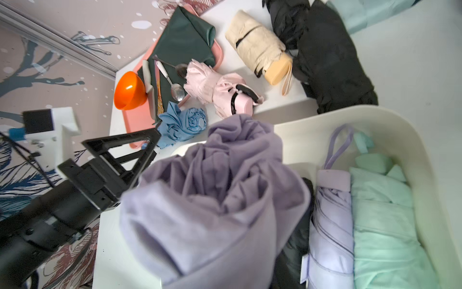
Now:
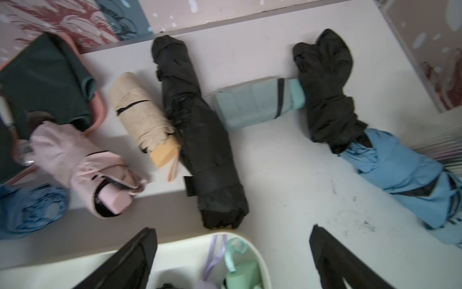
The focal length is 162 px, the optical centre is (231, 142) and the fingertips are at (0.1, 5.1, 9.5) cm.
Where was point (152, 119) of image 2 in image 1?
[267, 38]
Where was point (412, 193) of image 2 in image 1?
out of view
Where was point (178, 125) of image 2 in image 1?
[290, 42]
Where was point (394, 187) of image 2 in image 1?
out of view
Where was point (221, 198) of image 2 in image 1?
[348, 88]
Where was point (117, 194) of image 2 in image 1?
[247, 100]
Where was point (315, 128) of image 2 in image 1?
out of view
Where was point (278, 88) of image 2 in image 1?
out of view
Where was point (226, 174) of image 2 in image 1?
[352, 67]
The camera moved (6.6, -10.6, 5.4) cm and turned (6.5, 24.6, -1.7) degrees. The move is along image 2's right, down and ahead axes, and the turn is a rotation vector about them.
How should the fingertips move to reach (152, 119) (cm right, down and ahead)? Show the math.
In image 1: (267, 38)
Lens distortion: small, but non-square pixels can throw off triangulation
Estimated depth ≈ 26.5 cm
Right of the camera ≈ -12.9 cm
Down from the camera ≈ -3.6 cm
From the fingertips = (right, down, depth) - fingertips = (-12.9, -3.6, 26.5) - (0.1, 5.1, 9.5) = (-13.0, -8.7, 17.0) cm
Between the fingers? no
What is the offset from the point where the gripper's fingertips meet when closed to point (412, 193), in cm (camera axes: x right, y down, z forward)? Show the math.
In image 1: out of view, so can't triangulate
Estimated depth ≈ 20.9 cm
Right of the camera ≈ 23.4 cm
Down from the camera ≈ 6.1 cm
From the fingertips = (right, down, depth) - fingertips = (23.4, 6.1, 20.9) - (0.1, 5.1, 9.5) = (23.3, 1.0, 11.4) cm
Between the fingers? no
